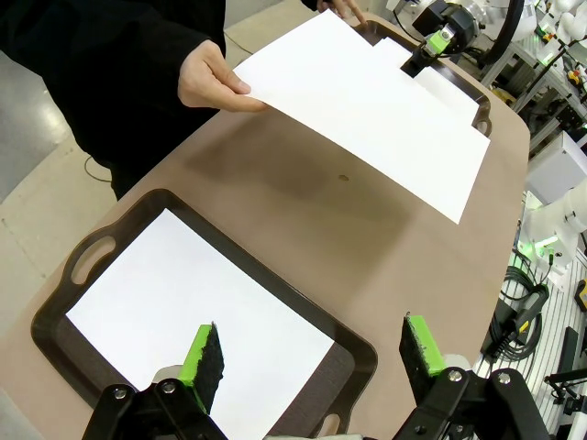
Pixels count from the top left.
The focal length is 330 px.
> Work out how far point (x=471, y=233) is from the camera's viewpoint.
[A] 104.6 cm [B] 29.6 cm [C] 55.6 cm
C
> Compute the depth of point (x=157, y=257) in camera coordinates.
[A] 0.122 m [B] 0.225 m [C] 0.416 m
C
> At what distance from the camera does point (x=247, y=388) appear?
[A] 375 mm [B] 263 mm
A
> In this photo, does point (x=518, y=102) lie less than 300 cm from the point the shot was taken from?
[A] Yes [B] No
A
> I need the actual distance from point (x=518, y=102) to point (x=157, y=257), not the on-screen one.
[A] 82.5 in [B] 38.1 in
A
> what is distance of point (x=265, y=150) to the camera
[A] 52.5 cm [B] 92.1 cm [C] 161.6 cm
A
